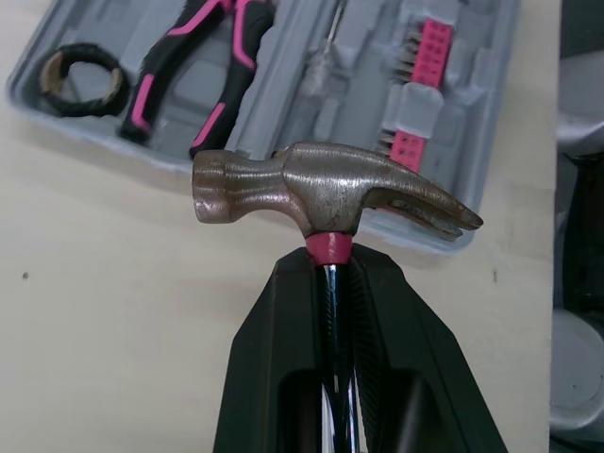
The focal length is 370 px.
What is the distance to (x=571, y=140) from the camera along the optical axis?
34.2 cm

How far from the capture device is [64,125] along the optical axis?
18.5 cm

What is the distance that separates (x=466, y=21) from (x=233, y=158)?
8.27 inches

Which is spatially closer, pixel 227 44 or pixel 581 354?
pixel 227 44

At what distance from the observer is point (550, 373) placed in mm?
193

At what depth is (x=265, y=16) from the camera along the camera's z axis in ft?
0.69

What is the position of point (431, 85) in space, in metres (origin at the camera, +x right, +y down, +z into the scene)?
(0.072, -0.081, 0.206)

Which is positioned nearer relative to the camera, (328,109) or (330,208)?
(330,208)

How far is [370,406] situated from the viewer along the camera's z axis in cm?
6.9

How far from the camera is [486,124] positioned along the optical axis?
0.654 feet

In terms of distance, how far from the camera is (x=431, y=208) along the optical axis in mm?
92

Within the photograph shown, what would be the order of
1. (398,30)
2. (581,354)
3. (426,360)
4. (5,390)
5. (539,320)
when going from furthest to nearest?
(581,354)
(398,30)
(539,320)
(5,390)
(426,360)

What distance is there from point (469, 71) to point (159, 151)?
184 mm

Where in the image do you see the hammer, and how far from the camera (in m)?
(326,194), 0.092 m

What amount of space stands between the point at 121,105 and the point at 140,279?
9.4cm

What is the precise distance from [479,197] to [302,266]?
0.14 metres

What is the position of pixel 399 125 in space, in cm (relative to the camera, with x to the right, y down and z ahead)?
(5.1, -5.6, 19.6)

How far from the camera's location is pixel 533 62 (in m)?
0.24
